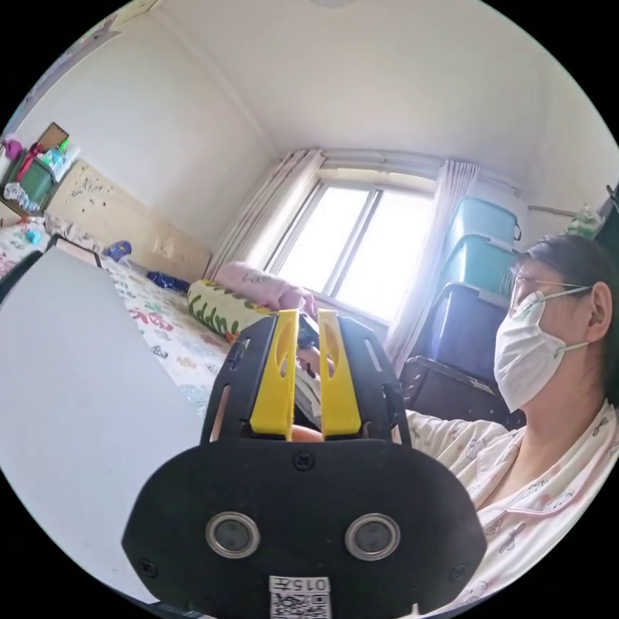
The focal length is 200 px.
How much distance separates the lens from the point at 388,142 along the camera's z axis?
2979 millimetres

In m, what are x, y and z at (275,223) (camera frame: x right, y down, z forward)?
(-0.674, -1.724, 3.695)

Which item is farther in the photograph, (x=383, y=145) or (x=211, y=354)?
(x=383, y=145)

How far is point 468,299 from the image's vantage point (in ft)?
4.124

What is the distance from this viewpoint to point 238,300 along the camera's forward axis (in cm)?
217.3

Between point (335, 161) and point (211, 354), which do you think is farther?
point (335, 161)

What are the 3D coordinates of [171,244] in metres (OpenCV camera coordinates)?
(-2.816, -1.319, 3.302)

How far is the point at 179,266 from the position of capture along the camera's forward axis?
3628 millimetres

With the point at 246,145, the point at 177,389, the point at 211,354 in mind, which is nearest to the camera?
the point at 177,389

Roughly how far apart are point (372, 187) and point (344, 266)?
1999 millimetres

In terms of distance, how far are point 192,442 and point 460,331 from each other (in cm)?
175.3

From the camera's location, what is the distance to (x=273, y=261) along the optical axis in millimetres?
4025

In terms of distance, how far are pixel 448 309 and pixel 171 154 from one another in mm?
4871

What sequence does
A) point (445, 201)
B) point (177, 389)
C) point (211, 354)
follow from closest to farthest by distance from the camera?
point (177, 389), point (211, 354), point (445, 201)

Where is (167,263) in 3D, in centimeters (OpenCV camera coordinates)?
(-290.6, -92.5, 336.3)

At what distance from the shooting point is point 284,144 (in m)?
4.016

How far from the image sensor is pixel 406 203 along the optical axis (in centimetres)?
320.8

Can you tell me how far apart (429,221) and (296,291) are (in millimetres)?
2242

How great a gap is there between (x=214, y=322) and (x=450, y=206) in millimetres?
3616

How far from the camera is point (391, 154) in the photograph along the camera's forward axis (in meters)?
3.160

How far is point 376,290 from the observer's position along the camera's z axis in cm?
299.2

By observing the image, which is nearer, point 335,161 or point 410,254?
point 410,254

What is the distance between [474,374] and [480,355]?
155 mm
